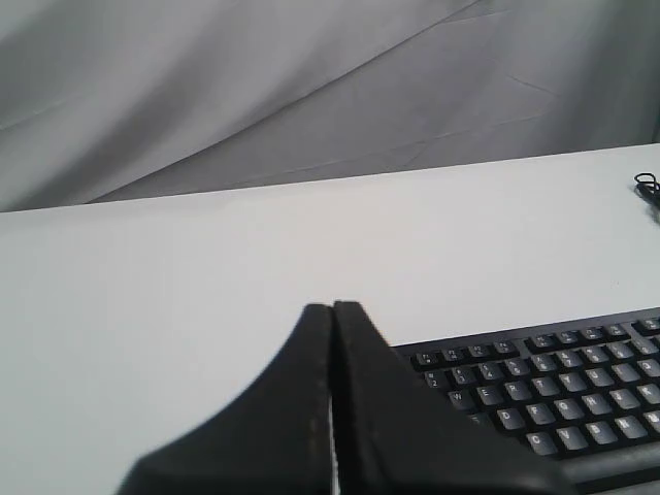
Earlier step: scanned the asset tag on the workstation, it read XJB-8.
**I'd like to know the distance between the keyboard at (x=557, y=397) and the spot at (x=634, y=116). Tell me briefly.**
About 95.6 cm, straight-line.

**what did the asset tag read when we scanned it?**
It read XJB-8.

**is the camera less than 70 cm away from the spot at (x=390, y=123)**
no

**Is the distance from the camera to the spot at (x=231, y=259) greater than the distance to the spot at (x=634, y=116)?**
no

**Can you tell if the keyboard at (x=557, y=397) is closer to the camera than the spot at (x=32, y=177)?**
yes

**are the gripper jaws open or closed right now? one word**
Closed

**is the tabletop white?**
Yes, the tabletop is white.

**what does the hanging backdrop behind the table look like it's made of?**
It looks like it's made of fabric.

